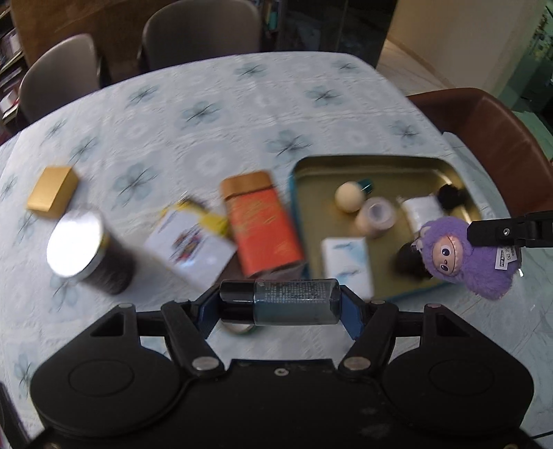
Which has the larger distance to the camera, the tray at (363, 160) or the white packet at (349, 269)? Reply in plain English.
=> The farther one is the tray.
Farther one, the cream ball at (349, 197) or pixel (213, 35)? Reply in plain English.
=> Pixel (213, 35) is farther.
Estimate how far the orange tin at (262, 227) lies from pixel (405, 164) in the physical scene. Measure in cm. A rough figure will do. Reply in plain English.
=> I get 28 cm.
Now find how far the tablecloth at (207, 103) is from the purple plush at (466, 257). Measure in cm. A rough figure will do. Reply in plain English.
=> Estimated: 49 cm.
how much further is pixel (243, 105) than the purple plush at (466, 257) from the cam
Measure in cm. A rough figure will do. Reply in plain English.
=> 30 cm, approximately.
